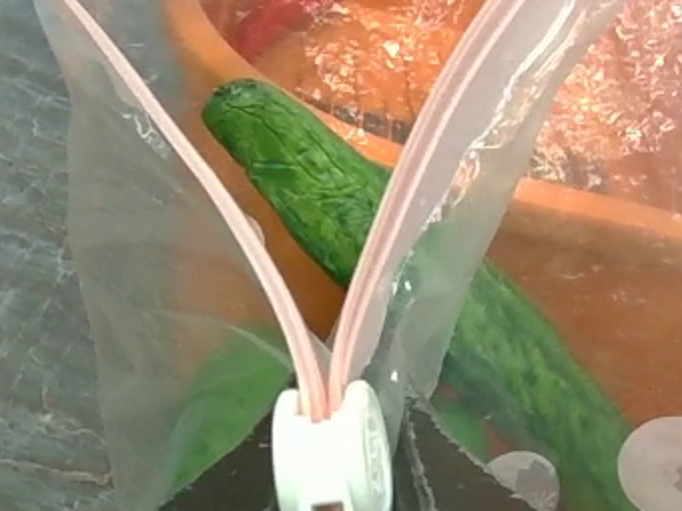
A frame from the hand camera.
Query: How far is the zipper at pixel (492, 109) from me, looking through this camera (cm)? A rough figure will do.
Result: 13 centimetres
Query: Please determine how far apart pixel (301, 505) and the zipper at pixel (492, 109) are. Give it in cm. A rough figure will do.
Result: 6 centimetres
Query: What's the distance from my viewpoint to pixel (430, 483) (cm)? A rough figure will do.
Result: 9 centimetres
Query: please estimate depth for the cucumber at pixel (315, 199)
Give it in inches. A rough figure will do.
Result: 6 inches
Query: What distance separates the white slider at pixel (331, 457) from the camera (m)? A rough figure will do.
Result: 0.10 metres
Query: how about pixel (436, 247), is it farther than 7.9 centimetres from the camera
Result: yes
